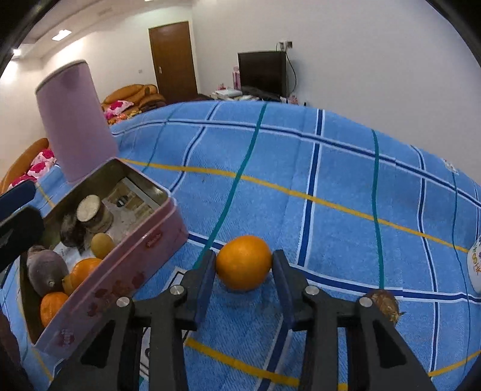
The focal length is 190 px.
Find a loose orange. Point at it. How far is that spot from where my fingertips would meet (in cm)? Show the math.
Where the fingertips would meet: at (244, 258), depth ≈ 12.9 cm
Loose orange: at (244, 262), depth ≈ 10.8 cm
Ahead = object depth - fingertip depth = 10.8 - 12.9 = -2.1 cm
Right of the fingertips ≈ 0.0 cm
Down from the fingertips ≈ -0.3 cm
Straight-line distance = √(ahead² + right² + down²) = √((-2.1)² + 0.0² + (-0.3)²) = 2.1 cm
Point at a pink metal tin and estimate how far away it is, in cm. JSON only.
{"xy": [126, 271], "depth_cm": 10.9}
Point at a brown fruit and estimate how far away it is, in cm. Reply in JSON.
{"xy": [385, 304], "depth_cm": 8.4}
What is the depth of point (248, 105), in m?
0.236
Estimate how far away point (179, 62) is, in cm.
287.6
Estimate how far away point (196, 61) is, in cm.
295.8
